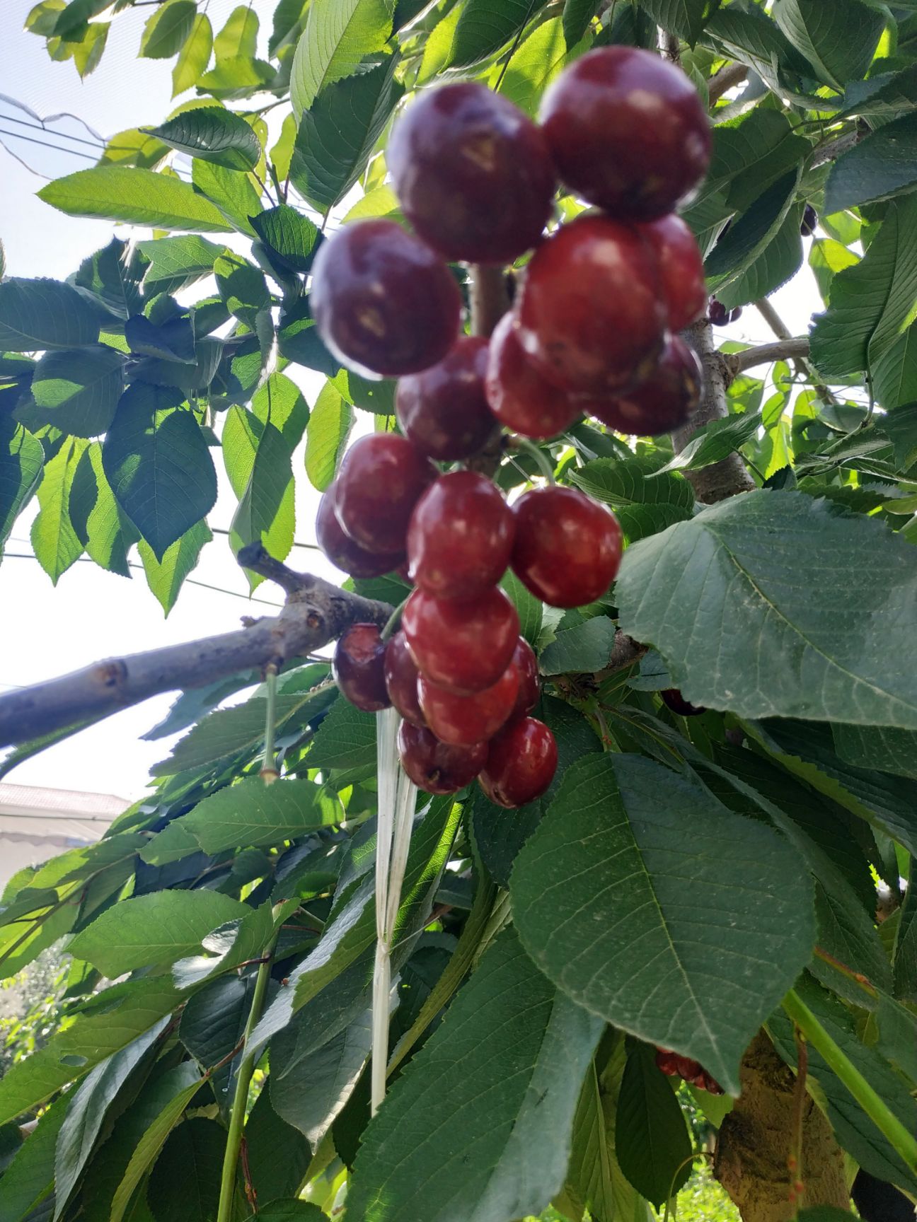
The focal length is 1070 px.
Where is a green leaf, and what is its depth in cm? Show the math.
Location: (644, 916)
Edges: (554, 800), (767, 1013)
Size in the image = √((767 − 554)² + (1013 − 800)²) = 301 px
Physical size ≈ 7.8 cm
Distance from the camera = focal length × physical size ÷ size in the image = 1070 × 7.8 ÷ 301 = 27.7 cm
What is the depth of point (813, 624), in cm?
27.5
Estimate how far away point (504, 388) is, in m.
0.208
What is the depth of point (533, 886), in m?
0.286
